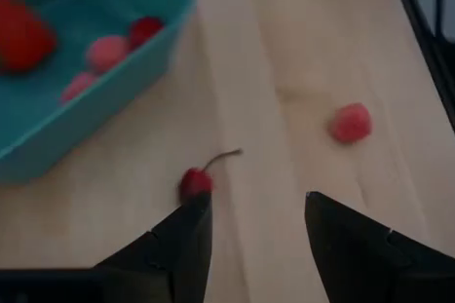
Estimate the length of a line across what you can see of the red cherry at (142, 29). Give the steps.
Physical span ≈ 2.2 cm
Opposite edges: (130, 39), (157, 19)
Span in the image = √((157 − 130)² + (39 − 19)²) = 34 px
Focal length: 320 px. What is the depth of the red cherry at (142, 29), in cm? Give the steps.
Distance = focal length × physical span / span in the image = 320 × 2.2 / 34 = 20.7 cm
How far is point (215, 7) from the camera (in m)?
0.246
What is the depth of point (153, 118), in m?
0.202
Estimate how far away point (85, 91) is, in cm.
13.9
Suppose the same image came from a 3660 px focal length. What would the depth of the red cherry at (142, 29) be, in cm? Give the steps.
Distance = focal length × physical span / span in the image = 3660 × 2.2 / 34 = 236.8 cm
